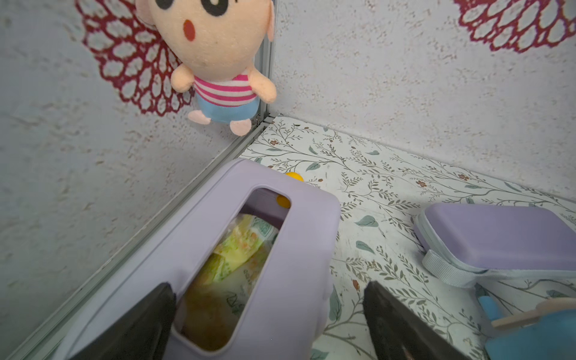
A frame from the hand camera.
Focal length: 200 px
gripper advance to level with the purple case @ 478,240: 9 cm
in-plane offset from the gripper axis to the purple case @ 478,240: 20 cm right; 5 cm down
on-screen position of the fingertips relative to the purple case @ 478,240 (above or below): below
